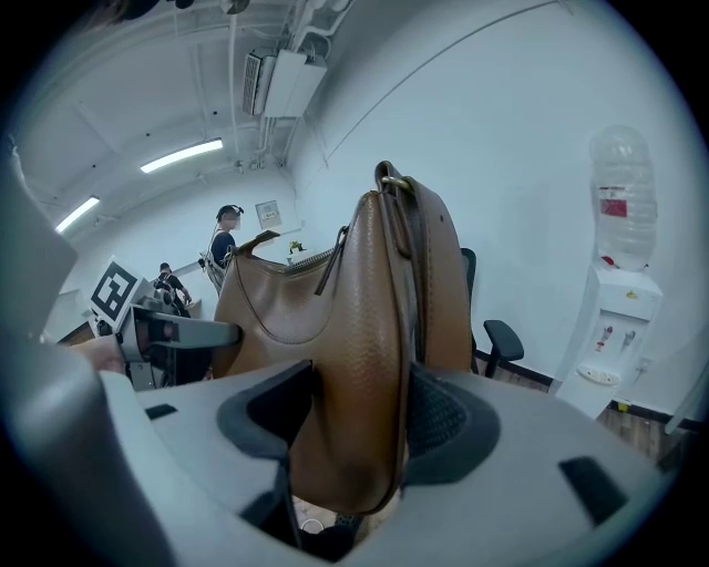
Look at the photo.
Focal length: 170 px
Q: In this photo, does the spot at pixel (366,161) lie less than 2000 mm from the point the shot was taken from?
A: yes
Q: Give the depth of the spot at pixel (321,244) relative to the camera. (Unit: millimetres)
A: 2942 mm
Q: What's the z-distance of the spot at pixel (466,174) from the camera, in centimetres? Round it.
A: 76 cm
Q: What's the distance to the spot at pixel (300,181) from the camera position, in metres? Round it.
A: 2.82 m
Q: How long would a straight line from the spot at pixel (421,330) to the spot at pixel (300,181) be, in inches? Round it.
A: 140 in
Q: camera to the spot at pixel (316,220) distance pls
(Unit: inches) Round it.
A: 112 in
